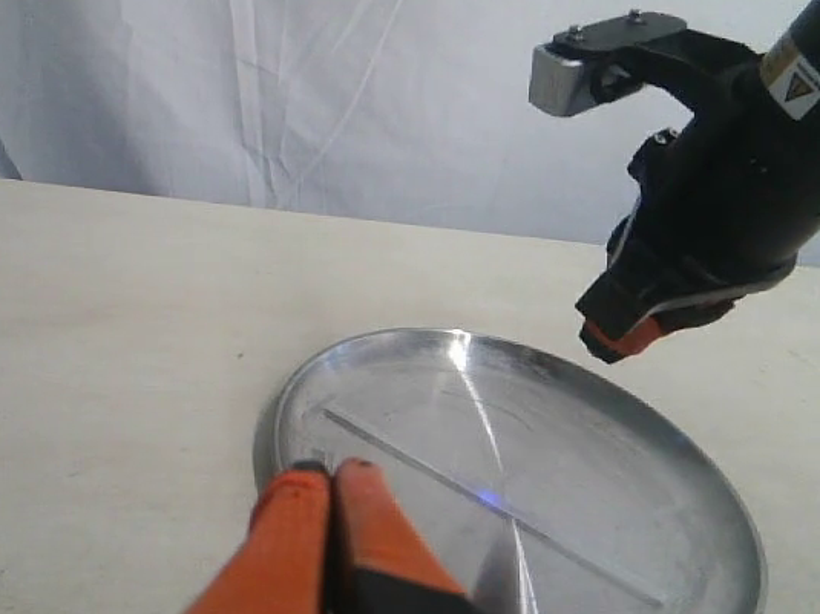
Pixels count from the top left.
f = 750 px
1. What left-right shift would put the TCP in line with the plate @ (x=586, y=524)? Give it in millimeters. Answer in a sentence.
The TCP must translate sideways to align with the plate @ (x=586, y=524), by 135 millimeters to the right.
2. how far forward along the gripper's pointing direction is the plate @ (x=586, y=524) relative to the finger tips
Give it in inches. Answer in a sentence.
For the fingertips to be even with the plate @ (x=586, y=524), the arm must advance 9 inches.
